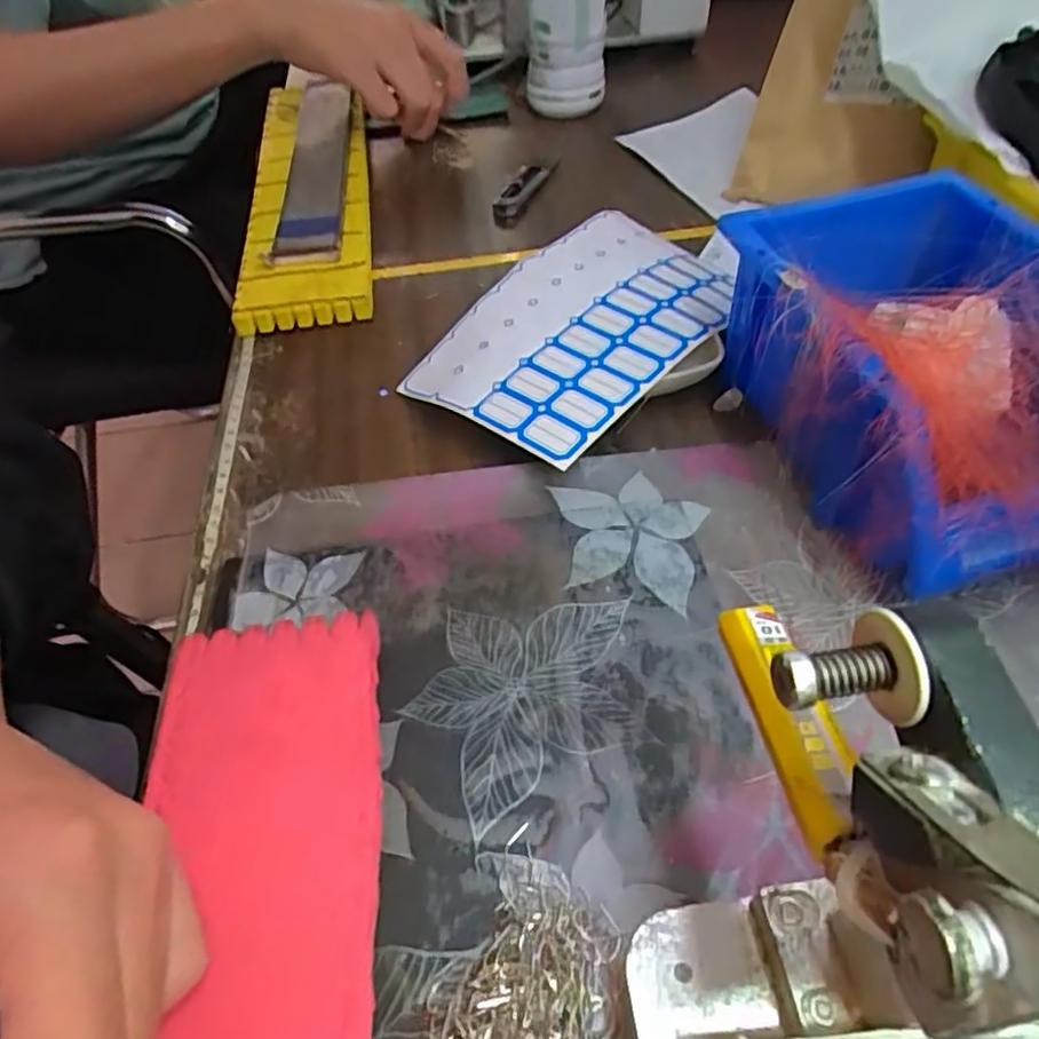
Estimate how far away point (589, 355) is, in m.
0.37
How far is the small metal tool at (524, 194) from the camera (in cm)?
51.2
